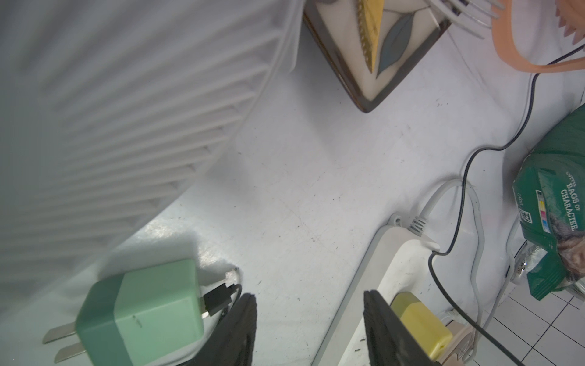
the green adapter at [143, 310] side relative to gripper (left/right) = Left
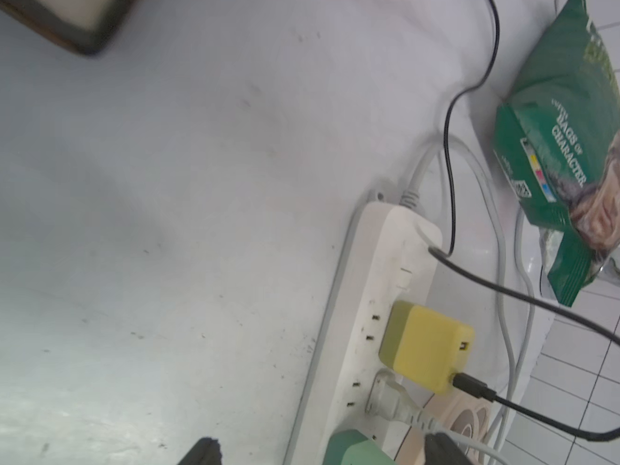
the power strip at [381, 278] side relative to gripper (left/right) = Right
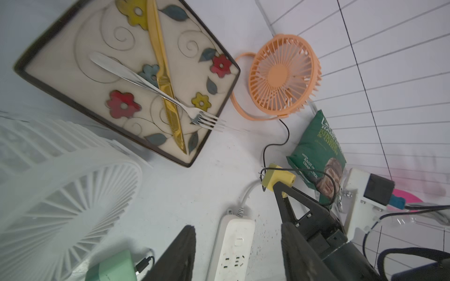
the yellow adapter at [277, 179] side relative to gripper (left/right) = Right
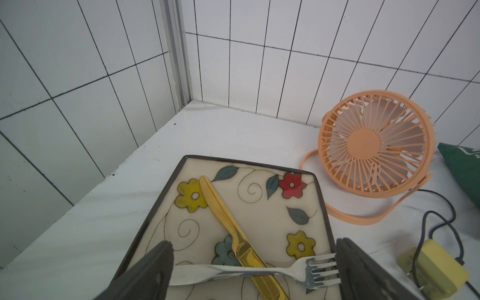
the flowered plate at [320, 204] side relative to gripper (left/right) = Right
